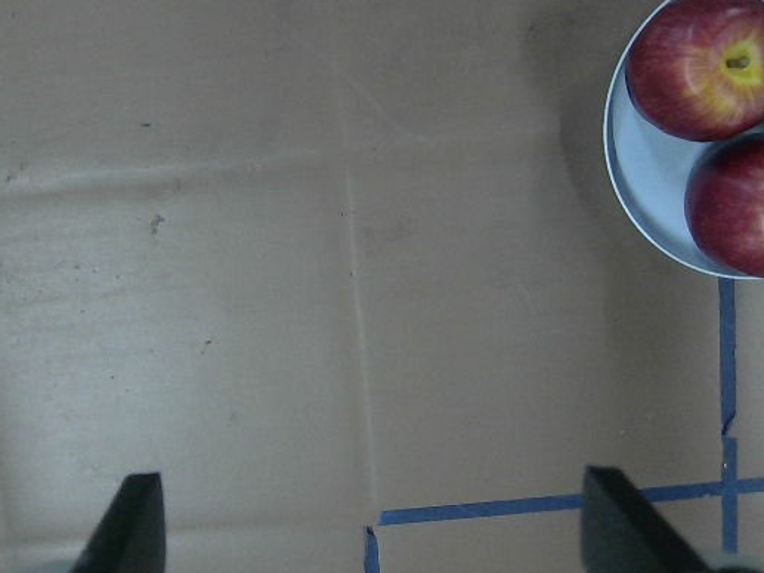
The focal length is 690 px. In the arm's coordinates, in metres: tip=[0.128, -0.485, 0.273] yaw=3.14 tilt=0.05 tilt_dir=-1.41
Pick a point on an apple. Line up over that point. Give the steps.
Apple: pixel (707, 62)
Going straight down, the gripper lands at: (344, 308)
Offset right in the image ~ 0.183 m
Offset up in the image ~ 0.132 m
Image right, in the arm's axes = (cos(yaw), sin(yaw)) = (cos(3.14), sin(3.14)) = (-1.000, 0.002)
Image up, in the arm's axes = (-sin(yaw), cos(yaw)) = (-0.002, -1.000)
Move = offset right * image right + offset up * image up = 0.183 * (-1.000, 0.002) + 0.132 * (-0.002, -1.000) = (-0.183, -0.132) m
Goal = tip + move = (0.128, -0.485) + (-0.183, -0.132) = (-0.055, -0.617) m
Length of the move = sqrt((-0.183)**2 + (-0.132)**2) = 0.226 m
Lined up before the move (within 0.02 m)? 0.226 >= 0.02, so no
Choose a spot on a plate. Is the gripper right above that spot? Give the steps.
Plate: pixel (650, 161)
Going straight down, the gripper lands at: (344, 308)
Offset right in the image ~ 0.185 m
Offset up in the image ~ 0.087 m
Image right, in the arm's axes = (cos(yaw), sin(yaw)) = (cos(3.14), sin(3.14)) = (-1.000, 0.002)
Image up, in the arm's axes = (-sin(yaw), cos(yaw)) = (-0.002, -1.000)
Move = offset right * image right + offset up * image up = 0.185 * (-1.000, 0.002) + 0.087 * (-0.002, -1.000) = (-0.185, -0.087) m
Goal = tip + move = (0.128, -0.485) + (-0.185, -0.087) = (-0.057, -0.572) m
Length of the move = sqrt((-0.185)**2 + (-0.087)**2) = 0.204 m
Lined up (within 0.02 m)? 0.204 >= 0.02, so no
